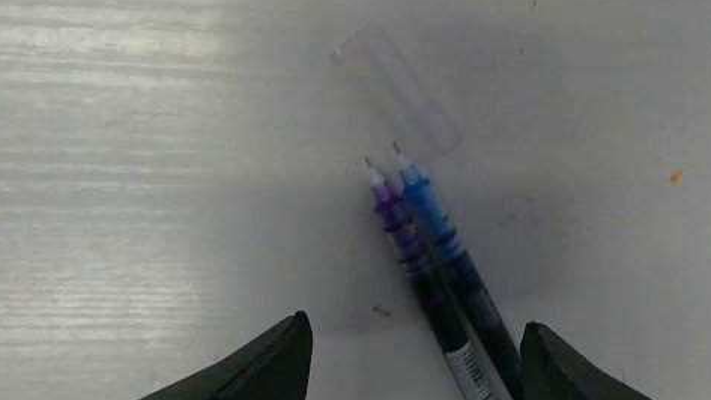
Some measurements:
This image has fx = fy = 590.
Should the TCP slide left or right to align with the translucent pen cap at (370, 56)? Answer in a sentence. Horizontally, the translucent pen cap at (370, 56) is offset from the gripper to the left.
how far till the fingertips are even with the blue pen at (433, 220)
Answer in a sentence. Counting only the direction the gripper points, the blue pen at (433, 220) is ahead of the jaw tips by 4 centimeters.
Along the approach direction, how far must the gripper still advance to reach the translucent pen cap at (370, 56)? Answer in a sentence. In the gripper's forward direction, the gap from the tips to the translucent pen cap at (370, 56) measures 7 centimeters.
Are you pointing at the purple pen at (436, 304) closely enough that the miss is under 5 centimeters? Yes.
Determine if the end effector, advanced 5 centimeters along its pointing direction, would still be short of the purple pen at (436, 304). No.
